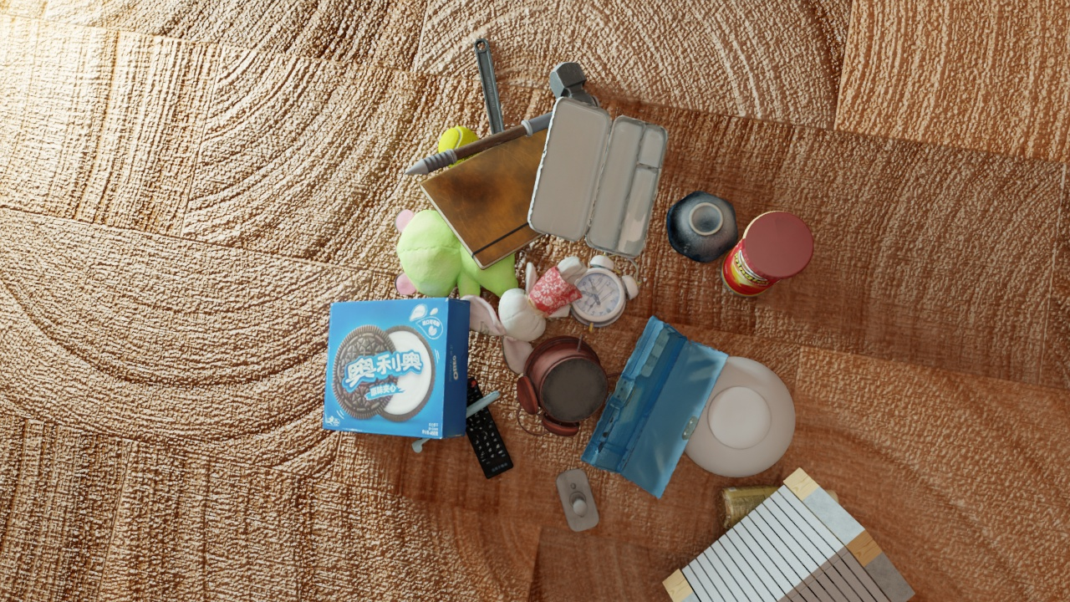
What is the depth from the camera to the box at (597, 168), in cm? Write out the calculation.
Edge pixels: (623, 116), (591, 247)
Real size across the view ≈ 20.0 cm
Apparent size = √((623 − 591)² + (247 − 116)²) = 135 px
Focal length ≈ 770 px
Distance = focal length × real size ÷ apparent size = 770 × 20.0 ÷ 135 = 114.1 cm
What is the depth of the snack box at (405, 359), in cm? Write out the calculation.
Edge pixels: (326, 368), (467, 368)
Real size across the view ≈ 20.7 cm
Apparent size = 467 − 326 = 141 px
Distance = focal length × real size ÷ apparent size = 770 × 20.7 ÷ 141 = 113.0 cm
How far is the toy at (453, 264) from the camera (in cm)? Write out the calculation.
Edge pixels: (396, 254), (513, 255)
Real size across the view ≈ 17.7 cm
Apparent size = √((513 − 396)² + (255 − 254)²) = 117 px
Distance = focal length × real size ÷ apparent size = 770 × 17.7 ÷ 117 = 116.5 cm
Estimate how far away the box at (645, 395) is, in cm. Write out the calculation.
Edge pixels: (672, 326), (600, 469)
Real size across the view ≈ 22.7 cm
Apparent size = √((672 − 600)² + (469 − 326)²) = 160 px
Distance = focal length × real size ÷ apparent size = 770 × 22.7 ÷ 160 = 109.2 cm
